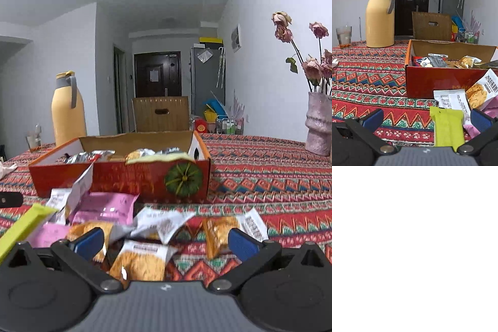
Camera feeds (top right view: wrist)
farther item, the lime-green bar located at (x=448, y=127) vs the yellow thermos jug located at (x=380, y=16): The yellow thermos jug.
deeper object, point (x=457, y=13) vs point (x=420, y=36): Point (x=457, y=13).
depth at the red cardboard box located at (x=426, y=80): 24.9cm.
